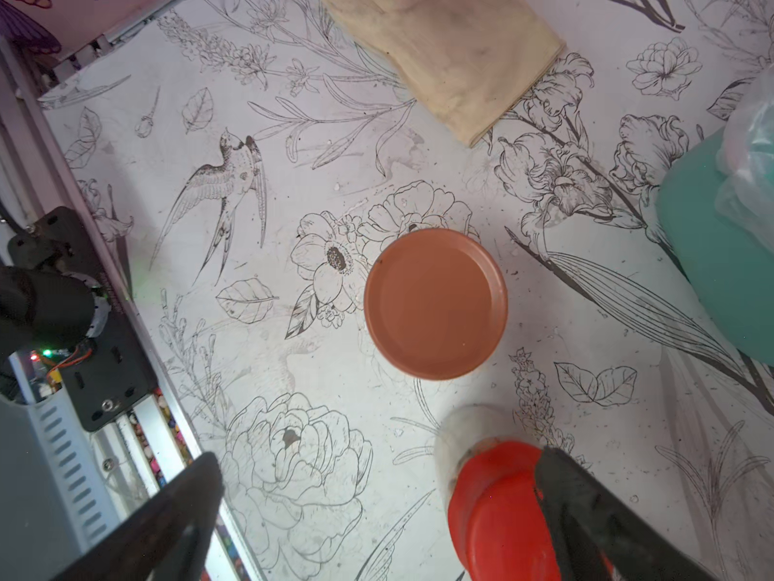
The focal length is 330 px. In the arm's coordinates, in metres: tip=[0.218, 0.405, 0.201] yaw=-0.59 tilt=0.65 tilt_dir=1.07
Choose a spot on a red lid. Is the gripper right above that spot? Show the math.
Red lid: at (499, 531)
Going straight down, the gripper lands at: (397, 389)
Gap right in the picture ≈ 0.049 m
Gap up in the picture ≈ -0.043 m
Picture right, in the arm's axes = (cos(yaw), sin(yaw)) = (cos(-0.59), sin(-0.59)) = (0.831, -0.556)
Picture up, in the arm's axes = (-sin(yaw), cos(yaw)) = (0.556, 0.831)
Move = gap right · picture right + gap up · picture up = 0.049 · (0.831, -0.556) + (-0.043) · (0.556, 0.831) = (0.017, -0.063) m
Target = tip + move = (0.218, 0.405) + (0.017, -0.063) = (0.235, 0.342) m
Length of the move = √(0.017² + (-0.063)²) = 0.065 m
Lined up (within 0.02 m)? 0.065 ≥ 0.02, so no
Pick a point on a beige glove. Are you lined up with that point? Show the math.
Beige glove: at (467, 51)
Going straight down, the gripper lands at: (397, 389)
Gap right in the picture ≈ 0.070 m
Gap up in the picture ≈ 0.297 m
Picture right, in the arm's axes = (cos(yaw), sin(yaw)) = (cos(-0.59), sin(-0.59)) = (0.831, -0.556)
Picture up, in the arm's axes = (-sin(yaw), cos(yaw)) = (0.556, 0.831)
Move = gap right · picture right + gap up · picture up = 0.070 · (0.831, -0.556) + 0.297 · (0.556, 0.831) = (0.223, 0.208) m
Target = tip + move = (0.218, 0.405) + (0.223, 0.208) = (0.441, 0.613) m
Length of the move = √(0.223² + 0.208²) = 0.305 m
Lined up (within 0.02 m)? 0.305 ≥ 0.02, so no
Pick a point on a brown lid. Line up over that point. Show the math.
Brown lid: at (435, 307)
Going straight down, the gripper lands at: (397, 389)
Gap right in the picture ≈ 0.025 m
Gap up in the picture ≈ 0.055 m
Picture right, in the arm's axes = (cos(yaw), sin(yaw)) = (cos(-0.59), sin(-0.59)) = (0.831, -0.556)
Picture up, in the arm's axes = (-sin(yaw), cos(yaw)) = (0.556, 0.831)
Move = gap right · picture right + gap up · picture up = 0.025 · (0.831, -0.556) + 0.055 · (0.556, 0.831) = (0.051, 0.032) m
Target = tip + move = (0.218, 0.405) + (0.051, 0.032) = (0.269, 0.437) m
Length of the move = √(0.051² + 0.032²) = 0.060 m
Lined up to begin with (within 0.02 m)? 0.060 ≥ 0.02, so no
